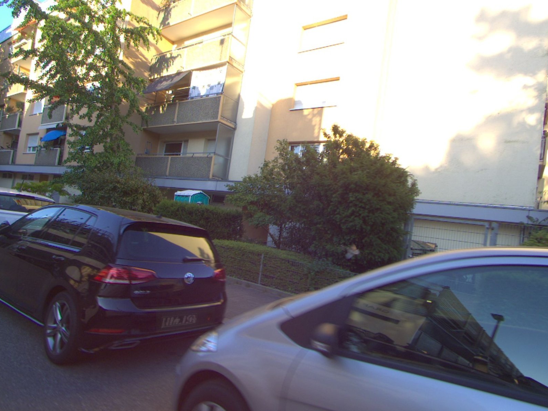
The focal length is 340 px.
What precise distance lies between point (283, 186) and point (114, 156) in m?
9.54

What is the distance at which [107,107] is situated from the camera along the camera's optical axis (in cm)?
1578

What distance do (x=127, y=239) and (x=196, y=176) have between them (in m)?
13.2

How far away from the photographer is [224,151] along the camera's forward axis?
16827 mm

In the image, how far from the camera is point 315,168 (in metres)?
7.75

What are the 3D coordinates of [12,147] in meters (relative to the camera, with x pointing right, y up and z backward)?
(-22.12, 4.72, -29.36)

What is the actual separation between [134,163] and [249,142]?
569 centimetres

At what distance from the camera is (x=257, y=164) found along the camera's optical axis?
16471 millimetres

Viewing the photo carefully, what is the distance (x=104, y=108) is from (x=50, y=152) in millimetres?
8551

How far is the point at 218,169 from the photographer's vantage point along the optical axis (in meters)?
17.1

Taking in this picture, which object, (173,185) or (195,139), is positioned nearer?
(173,185)

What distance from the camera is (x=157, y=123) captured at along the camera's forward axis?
1859 centimetres

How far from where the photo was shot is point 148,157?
1869 centimetres

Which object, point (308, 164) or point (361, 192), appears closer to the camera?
point (361, 192)

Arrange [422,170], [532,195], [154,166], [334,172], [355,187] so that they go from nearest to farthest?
[355,187], [334,172], [532,195], [422,170], [154,166]

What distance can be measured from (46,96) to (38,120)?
39.8 feet

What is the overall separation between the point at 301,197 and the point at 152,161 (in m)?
13.2

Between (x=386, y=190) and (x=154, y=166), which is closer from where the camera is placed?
(x=386, y=190)

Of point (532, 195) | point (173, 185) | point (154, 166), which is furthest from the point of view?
point (154, 166)

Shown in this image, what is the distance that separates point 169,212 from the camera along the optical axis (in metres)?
9.63

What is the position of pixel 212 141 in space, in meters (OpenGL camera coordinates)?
(-3.23, 3.27, -18.09)

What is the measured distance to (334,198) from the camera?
688 centimetres

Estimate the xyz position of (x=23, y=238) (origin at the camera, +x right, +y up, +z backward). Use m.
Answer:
(-3.11, -0.40, -4.28)
